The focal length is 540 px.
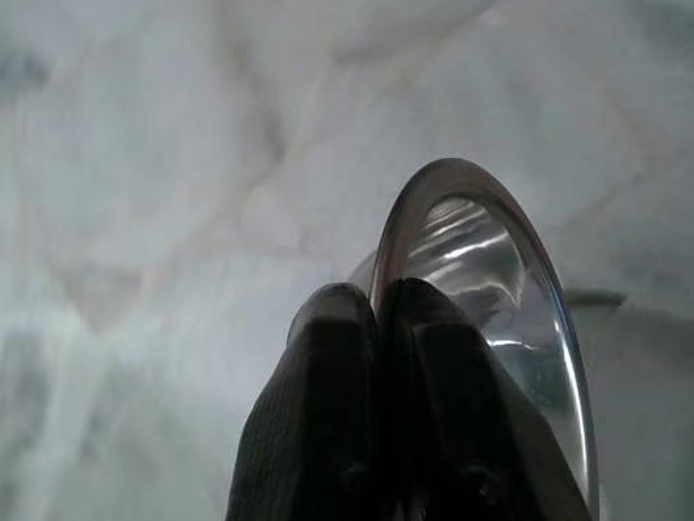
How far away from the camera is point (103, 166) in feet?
2.84

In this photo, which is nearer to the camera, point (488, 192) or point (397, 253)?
point (397, 253)

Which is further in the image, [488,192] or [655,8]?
[655,8]

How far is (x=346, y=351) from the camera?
0.07 metres

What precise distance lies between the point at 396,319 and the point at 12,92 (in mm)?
1032

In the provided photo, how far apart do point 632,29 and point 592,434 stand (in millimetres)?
889

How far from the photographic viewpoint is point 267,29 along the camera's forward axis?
2.844 feet

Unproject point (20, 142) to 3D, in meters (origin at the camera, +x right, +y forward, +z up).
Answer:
(-0.549, 0.882, 0.198)

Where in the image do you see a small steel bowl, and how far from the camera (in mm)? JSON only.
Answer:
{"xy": [490, 280], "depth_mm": 179}

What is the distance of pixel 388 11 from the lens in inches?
33.86

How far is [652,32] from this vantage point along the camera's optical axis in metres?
0.86

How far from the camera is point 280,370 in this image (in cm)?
7.0

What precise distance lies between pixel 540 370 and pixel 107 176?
2.749 feet

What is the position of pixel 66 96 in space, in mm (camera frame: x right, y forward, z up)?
(-470, 882, 274)

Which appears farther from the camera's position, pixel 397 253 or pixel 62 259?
pixel 62 259

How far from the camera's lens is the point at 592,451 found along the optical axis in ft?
0.59

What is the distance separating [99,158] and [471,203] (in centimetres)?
85.6

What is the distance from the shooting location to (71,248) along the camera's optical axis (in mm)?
857
